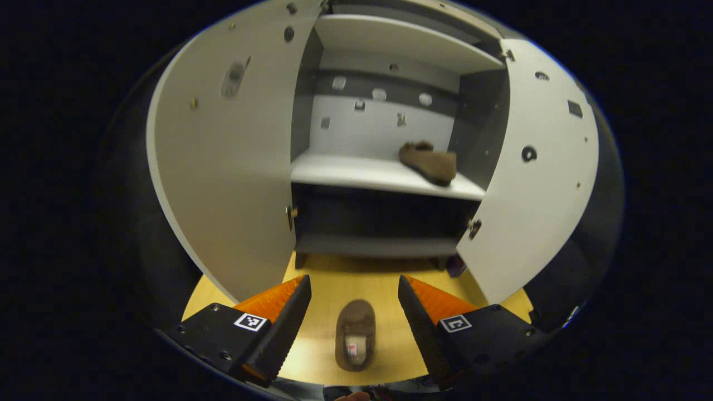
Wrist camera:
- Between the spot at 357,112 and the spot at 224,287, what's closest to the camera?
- The spot at 224,287.
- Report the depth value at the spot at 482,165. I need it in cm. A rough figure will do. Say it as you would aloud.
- Forty centimetres.
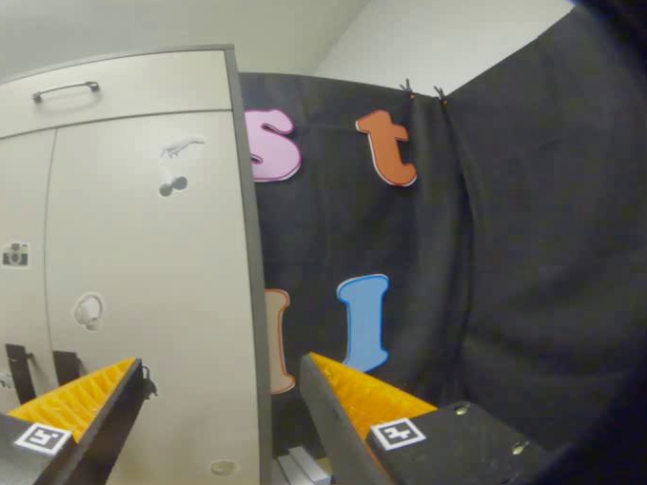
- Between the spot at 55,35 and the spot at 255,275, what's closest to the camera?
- The spot at 255,275.
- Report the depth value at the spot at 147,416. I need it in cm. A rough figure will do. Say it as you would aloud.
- Twenty-six centimetres.
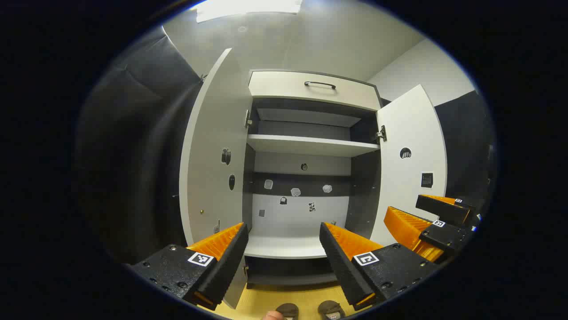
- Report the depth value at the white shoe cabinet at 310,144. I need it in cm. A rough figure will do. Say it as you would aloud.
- Forty-eight centimetres.
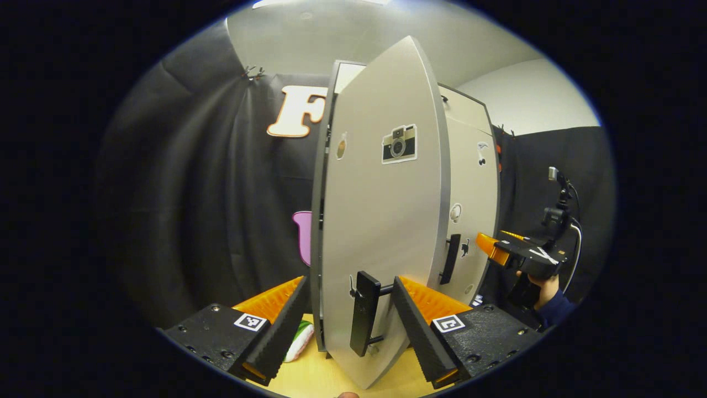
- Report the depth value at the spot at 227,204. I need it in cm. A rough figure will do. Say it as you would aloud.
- Fifty-eight centimetres.
